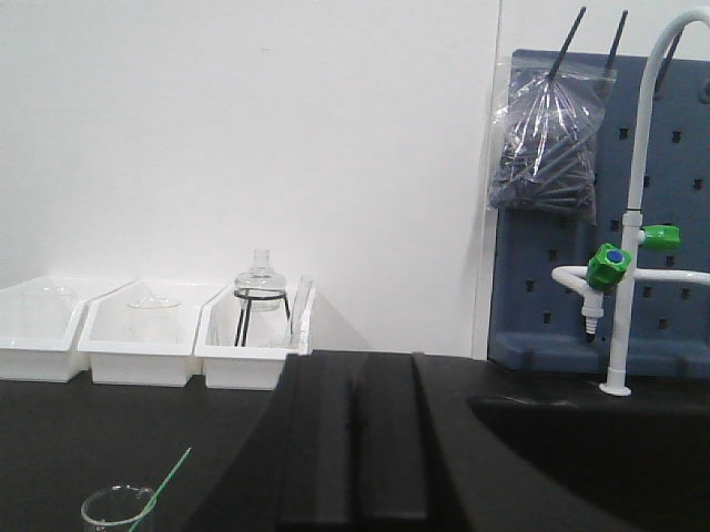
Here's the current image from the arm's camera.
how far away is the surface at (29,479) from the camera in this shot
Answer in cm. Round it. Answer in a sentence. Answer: In this image, the depth of the surface at (29,479) is roughly 52 centimetres.
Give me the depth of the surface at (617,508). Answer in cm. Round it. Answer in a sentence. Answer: The surface at (617,508) lies at roughly 79 centimetres from the camera.
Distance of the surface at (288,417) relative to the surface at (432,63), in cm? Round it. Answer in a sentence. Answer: A straight line from the surface at (432,63) to the surface at (288,417) would be 93 centimetres long.
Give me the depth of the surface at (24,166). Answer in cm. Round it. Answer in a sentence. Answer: Seen from the camera, the surface at (24,166) lies at a depth of 94 centimetres.
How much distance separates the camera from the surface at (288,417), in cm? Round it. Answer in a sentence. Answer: Along the camera's viewing axis, the surface at (288,417) is 9 centimetres out.
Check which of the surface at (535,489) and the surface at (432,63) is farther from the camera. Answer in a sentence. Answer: Looking at the surface at (535,489) and the surface at (432,63), the one further back is the surface at (432,63).
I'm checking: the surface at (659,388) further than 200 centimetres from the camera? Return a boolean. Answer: False
